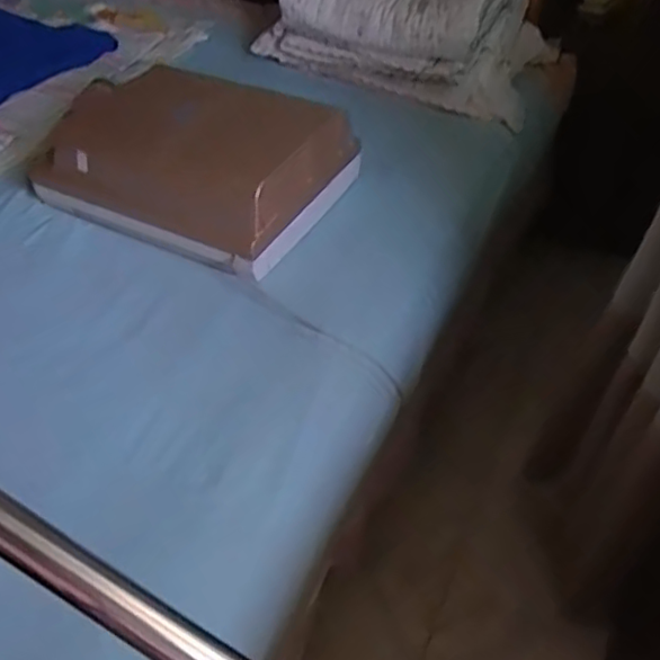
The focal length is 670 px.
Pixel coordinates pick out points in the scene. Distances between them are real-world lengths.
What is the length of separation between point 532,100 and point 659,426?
34.47 inches

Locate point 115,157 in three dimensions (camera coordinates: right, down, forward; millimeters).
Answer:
(-389, -313, 1211)

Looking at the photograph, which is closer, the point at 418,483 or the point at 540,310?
the point at 418,483

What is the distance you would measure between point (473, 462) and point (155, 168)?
84.1cm

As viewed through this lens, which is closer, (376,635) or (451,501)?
(376,635)

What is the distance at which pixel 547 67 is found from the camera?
1549 mm

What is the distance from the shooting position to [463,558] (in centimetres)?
130.5

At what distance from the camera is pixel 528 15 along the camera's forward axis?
1642mm

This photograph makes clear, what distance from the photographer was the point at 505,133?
1468 mm

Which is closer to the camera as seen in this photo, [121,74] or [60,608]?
[60,608]

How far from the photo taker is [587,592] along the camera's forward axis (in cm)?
108.7

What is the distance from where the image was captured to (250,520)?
2.767ft

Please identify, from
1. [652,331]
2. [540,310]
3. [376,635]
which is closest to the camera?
[652,331]

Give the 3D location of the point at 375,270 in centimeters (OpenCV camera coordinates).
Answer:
(9.0, -11.7, 133.3)

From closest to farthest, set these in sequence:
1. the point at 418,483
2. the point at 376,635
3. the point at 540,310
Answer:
the point at 376,635
the point at 418,483
the point at 540,310

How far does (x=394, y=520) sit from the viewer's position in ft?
4.155

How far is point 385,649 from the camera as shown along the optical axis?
1.110 metres

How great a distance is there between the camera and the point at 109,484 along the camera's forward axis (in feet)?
2.892

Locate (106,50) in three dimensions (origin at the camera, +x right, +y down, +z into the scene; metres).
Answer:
(-0.548, -0.686, 1.636)

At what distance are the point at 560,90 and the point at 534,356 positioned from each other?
0.617 m

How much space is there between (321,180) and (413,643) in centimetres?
81.2

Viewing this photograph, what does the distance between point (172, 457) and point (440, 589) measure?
629 mm

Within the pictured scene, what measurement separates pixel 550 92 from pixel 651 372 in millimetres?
882
